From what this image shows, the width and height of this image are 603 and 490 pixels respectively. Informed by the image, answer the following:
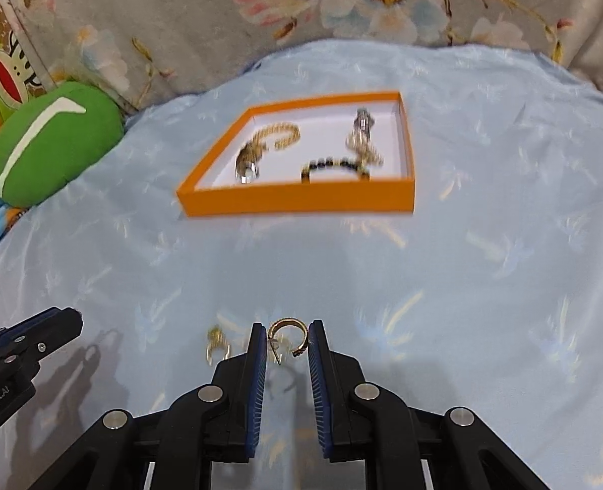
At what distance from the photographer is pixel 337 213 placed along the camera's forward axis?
24.7 centimetres

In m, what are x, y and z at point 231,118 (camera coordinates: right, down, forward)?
(-0.108, -0.199, 0.452)

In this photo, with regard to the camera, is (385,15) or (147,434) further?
(385,15)

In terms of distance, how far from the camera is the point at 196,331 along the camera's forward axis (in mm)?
189

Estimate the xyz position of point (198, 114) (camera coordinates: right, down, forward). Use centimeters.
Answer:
(-17.5, -22.8, 48.7)

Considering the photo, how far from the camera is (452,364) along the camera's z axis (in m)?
0.140

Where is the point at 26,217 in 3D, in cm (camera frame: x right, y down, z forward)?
(-55.2, -6.4, 44.6)

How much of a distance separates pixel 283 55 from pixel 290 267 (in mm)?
459

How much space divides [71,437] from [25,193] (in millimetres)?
582

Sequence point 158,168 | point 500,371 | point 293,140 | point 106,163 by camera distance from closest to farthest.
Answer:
point 500,371, point 293,140, point 158,168, point 106,163

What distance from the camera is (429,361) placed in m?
0.145

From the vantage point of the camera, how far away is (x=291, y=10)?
1.418 feet

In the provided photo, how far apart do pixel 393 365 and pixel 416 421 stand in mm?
87

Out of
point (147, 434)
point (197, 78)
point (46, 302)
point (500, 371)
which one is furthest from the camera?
point (197, 78)

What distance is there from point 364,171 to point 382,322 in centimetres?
15.2

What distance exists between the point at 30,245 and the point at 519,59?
893 millimetres

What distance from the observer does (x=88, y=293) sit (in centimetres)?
24.0

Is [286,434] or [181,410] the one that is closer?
[181,410]

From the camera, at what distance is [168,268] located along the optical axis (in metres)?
0.241

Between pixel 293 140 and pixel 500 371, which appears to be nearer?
pixel 500 371

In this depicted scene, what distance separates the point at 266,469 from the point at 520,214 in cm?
24.5

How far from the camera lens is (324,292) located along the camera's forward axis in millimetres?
193

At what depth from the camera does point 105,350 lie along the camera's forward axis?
0.622ft
